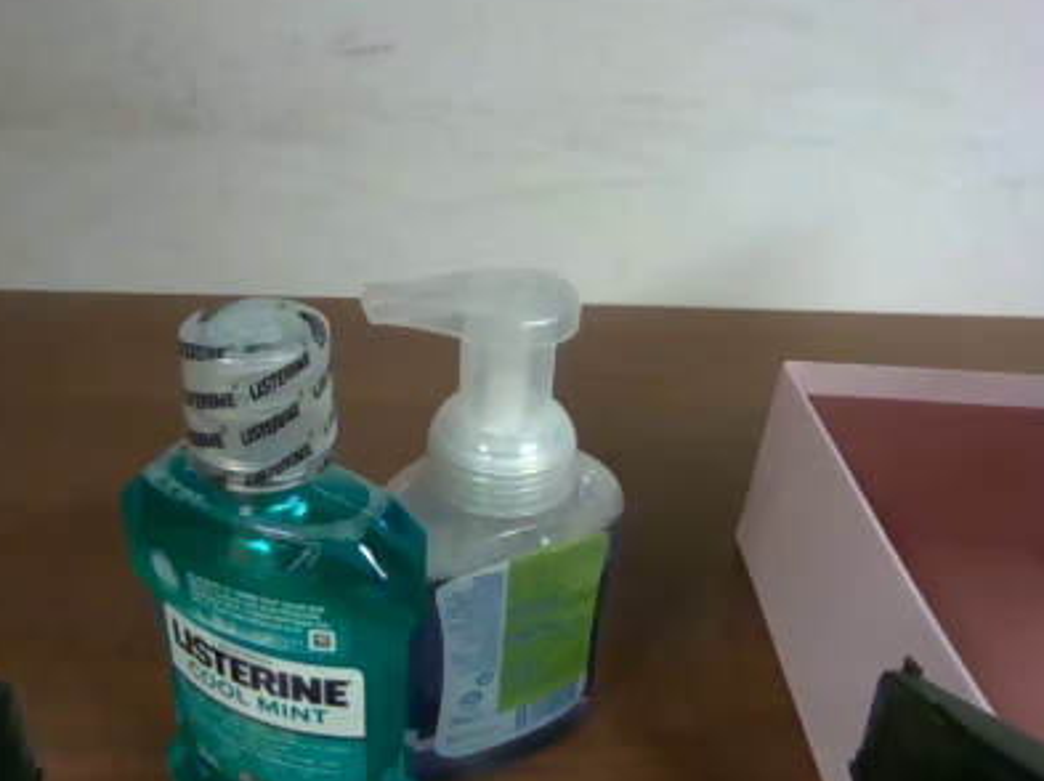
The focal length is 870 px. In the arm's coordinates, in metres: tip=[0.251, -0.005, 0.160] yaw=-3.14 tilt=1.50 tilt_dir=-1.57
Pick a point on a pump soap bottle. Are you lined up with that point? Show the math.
Pump soap bottle: at (514, 498)
Spot straight below the gripper: below the image
Gap right in the image ≈ 0.019 m
Gap up in the image ≈ 0.123 m
Image right, in the arm's axes = (cos(yaw), sin(yaw)) = (cos(-3.14), sin(-3.14)) = (-1.000, -0.002)
Image up, in the arm's axes = (-sin(yaw), cos(yaw)) = (0.002, -1.000)
Move = gap right × image right + gap up × image up = 0.019 × (-1.000, -0.002) + 0.123 × (0.002, -1.000) = (-0.019, -0.123) m
Goal = tip + move = (0.251, -0.005) + (-0.019, -0.123) = (0.232, -0.128) m
Distance to move = √((-0.019)² + (-0.123)²) = 0.124 m
Lined up (within 0.02 m)? 0.124 ≥ 0.02, so no
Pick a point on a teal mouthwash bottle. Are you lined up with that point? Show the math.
Teal mouthwash bottle: at (277, 548)
Spot straight below the gripper: below the image
Gap right in the image ≈ -0.036 m
Gap up in the image ≈ 0.081 m
Image right, in the arm's axes = (cos(yaw), sin(yaw)) = (cos(-3.14), sin(-3.14)) = (-1.000, -0.002)
Image up, in the arm's axes = (-sin(yaw), cos(yaw)) = (0.002, -1.000)
Move = gap right × image right + gap up × image up = -0.036 × (-1.000, -0.002) + 0.081 × (0.002, -1.000) = (0.036, -0.081) m
Goal = tip + move = (0.251, -0.005) + (0.036, -0.081) = (0.287, -0.086) m
Distance to move = √(0.036² + (-0.081)²) = 0.089 m
Lined up (within 0.02 m)? 0.089 ≥ 0.02, so no
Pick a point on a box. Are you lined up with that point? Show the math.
Box: at (1010, 466)
Spot straight below the gripper: below the image
Gap right in the image ≈ 0.242 m
Gap up in the image ≈ 0.241 m
Image right, in the arm's axes = (cos(yaw), sin(yaw)) = (cos(-3.14), sin(-3.14)) = (-1.000, -0.002)
Image up, in the arm's axes = (-sin(yaw), cos(yaw)) = (0.002, -1.000)
Move = gap right × image right + gap up × image up = 0.242 × (-1.000, -0.002) + 0.241 × (0.002, -1.000) = (-0.242, -0.241) m
Goal = tip + move = (0.251, -0.005) + (-0.242, -0.241) = (0.009, -0.246) m
Distance to move = √((-0.242)² + (-0.241)²) = 0.342 m
Lined up (within 0.02 m)? 0.342 ≥ 0.02, so no
